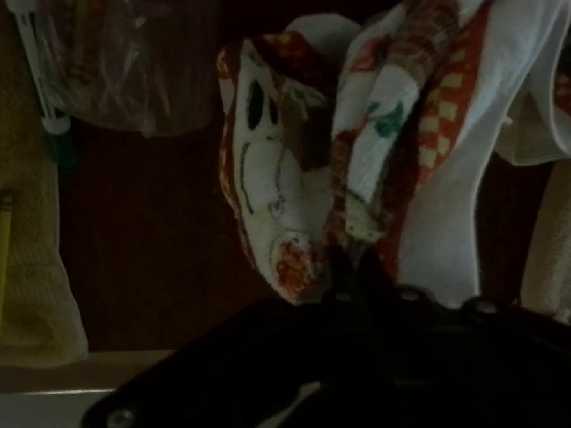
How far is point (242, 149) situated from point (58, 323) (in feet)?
1.156

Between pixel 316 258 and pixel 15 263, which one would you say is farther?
pixel 15 263

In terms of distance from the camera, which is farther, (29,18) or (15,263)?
(15,263)

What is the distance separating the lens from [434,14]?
0.151 meters

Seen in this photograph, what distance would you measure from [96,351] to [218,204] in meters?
0.233

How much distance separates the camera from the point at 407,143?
0.155 meters

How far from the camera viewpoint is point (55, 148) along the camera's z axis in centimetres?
31.7

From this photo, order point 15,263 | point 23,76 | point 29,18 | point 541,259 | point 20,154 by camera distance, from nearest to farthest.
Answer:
point 29,18, point 23,76, point 20,154, point 15,263, point 541,259

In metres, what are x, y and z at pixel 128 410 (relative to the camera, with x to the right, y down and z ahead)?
(-0.029, 0.036, 0.085)

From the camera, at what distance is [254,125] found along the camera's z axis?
15.9 cm

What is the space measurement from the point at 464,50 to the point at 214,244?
29.5 centimetres

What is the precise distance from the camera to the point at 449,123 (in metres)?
0.149

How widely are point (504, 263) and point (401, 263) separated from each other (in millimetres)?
353

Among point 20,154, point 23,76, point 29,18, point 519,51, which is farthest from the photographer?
point 20,154

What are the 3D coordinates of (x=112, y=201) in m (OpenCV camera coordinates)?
(-0.137, -0.010, 0.366)

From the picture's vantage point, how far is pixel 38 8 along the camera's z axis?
25.1cm

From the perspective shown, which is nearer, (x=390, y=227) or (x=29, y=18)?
(x=390, y=227)

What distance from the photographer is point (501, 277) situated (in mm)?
477

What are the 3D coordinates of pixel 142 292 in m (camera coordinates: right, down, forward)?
(-0.135, 0.074, 0.437)

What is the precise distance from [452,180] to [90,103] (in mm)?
220

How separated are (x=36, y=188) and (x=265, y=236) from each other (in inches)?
10.23

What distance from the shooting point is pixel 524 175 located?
1.287ft

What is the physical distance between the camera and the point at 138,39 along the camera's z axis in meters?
0.256
